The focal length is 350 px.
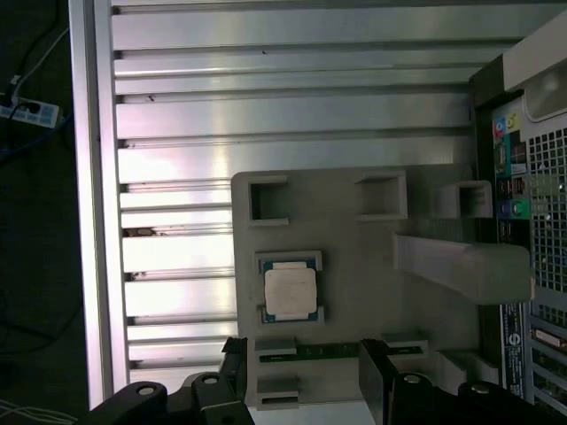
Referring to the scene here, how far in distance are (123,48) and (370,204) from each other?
0.260 m

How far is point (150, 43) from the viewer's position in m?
0.309

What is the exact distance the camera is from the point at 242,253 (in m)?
0.307

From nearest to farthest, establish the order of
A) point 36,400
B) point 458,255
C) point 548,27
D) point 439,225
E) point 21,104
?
point 458,255, point 548,27, point 439,225, point 21,104, point 36,400

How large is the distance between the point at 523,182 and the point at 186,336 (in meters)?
0.307

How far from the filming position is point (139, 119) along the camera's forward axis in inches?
12.19

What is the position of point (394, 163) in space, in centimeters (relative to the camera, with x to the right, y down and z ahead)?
(10.0, -4.8, 31.5)

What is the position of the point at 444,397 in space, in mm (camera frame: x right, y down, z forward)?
(47, 53, 101)

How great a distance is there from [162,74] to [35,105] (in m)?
1.030

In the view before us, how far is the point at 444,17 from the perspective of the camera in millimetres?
315

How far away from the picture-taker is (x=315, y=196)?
308mm

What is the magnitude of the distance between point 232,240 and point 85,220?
5.16 inches

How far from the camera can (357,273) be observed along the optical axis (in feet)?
1.016

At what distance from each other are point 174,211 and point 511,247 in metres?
0.254

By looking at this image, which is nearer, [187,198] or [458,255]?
[458,255]

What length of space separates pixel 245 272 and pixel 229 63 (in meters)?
0.186

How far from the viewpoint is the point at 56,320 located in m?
1.106

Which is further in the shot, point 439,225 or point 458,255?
point 439,225

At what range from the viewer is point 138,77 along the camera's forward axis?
31.0 centimetres

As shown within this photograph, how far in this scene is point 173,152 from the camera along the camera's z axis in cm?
31.1

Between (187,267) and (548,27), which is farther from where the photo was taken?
(187,267)

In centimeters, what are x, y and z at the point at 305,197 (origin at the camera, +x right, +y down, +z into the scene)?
(1.9, -1.7, 30.8)

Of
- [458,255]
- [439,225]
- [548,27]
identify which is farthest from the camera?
[439,225]
